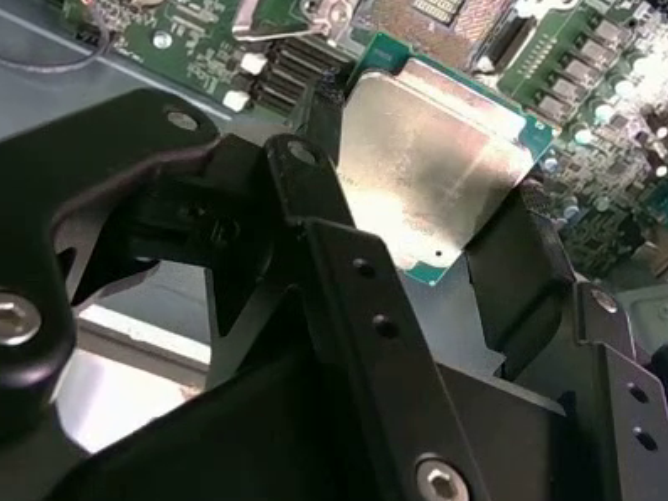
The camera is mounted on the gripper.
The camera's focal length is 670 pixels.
- Am I right that the surface at (167,10) is closer to the camera than the surface at (485,466), or not? Write 1 for yes and 0 for no.
- 0
- What distance is the cpu seen at (434,158) from the camera at (cm)?
- 14.5 cm
- What's the depth to the surface at (608,205) (cm)?
- 33.3 cm
- Calculate the distance from the cpu seen at (434,158) to the surface at (167,10). Use cm.
- 19.2 cm
- Which one is closer up, the surface at (599,333) or the surface at (275,61)?
- the surface at (599,333)
- What's the as-the-crow-flies distance from the surface at (599,333) to the surface at (381,253) (cm)?
- 4.5 cm
- How far off is the surface at (259,375) from the surface at (485,466) (cm)?
- 2.9 cm
- What is the distance between the surface at (608,205) and the surface at (275,61), measured point to point (cm)?
- 18.2 cm
